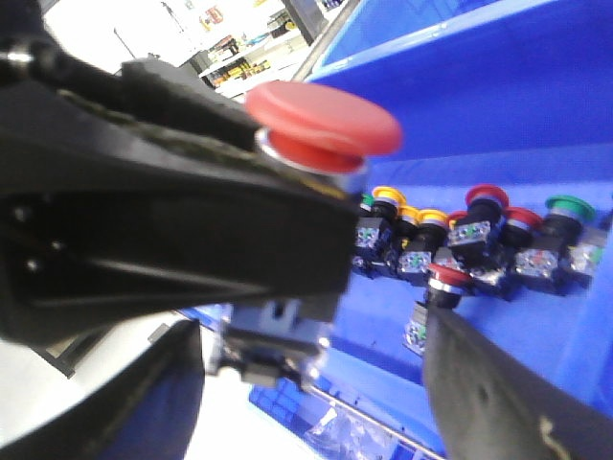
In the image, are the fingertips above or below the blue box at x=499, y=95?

below

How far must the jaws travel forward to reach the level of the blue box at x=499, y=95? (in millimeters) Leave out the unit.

369

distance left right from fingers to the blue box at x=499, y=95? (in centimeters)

18 to the right

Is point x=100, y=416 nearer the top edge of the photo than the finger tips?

no

